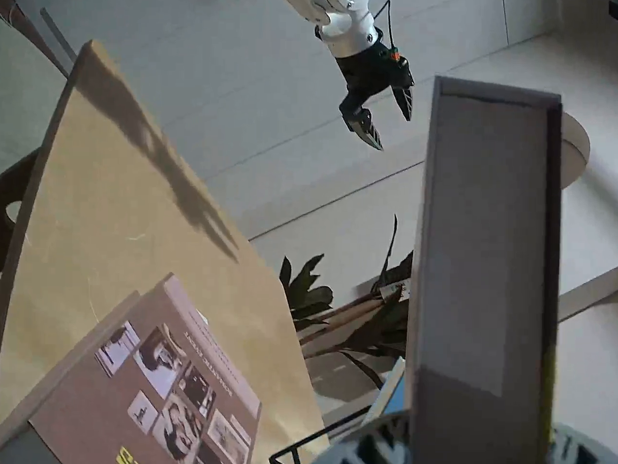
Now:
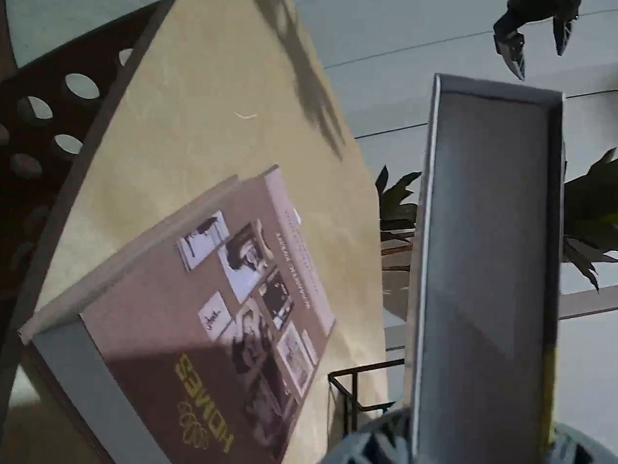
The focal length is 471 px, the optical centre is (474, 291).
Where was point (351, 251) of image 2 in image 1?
[267, 340]
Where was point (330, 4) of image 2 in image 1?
[198, 117]
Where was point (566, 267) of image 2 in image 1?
hidden
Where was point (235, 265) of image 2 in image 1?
[151, 367]
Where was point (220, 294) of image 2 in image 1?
[143, 392]
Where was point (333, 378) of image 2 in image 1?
[275, 460]
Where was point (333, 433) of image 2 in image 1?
out of view
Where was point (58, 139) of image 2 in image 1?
out of view
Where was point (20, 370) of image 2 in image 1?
out of view
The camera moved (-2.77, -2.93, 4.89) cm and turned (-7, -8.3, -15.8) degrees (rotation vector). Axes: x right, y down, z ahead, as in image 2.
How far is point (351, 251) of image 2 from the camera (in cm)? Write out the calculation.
Match in image 1: (267, 340)
Lens distortion: small
Corrected for the turn = (267, 340) rotated by (7, 8.3, 15.8) degrees = (346, 236)
Disparity in y = 236 - 251 = -15 px
Pixels from centre = 236 - 291 = -55 px
Depth = (focal length * move down - pixels from centre * move ahead) / disparity = (471 * (-2.93) - (-55) * 4.89) / (-15) = (-1380.03 - (-268.95)) / (-15) = -1111.08 / (-15) = 74.1 cm
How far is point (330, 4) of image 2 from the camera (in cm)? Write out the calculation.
Match in image 1: (198, 117)
Lens distortion: too large to triangulate
Depth by eye: about 229.4 cm
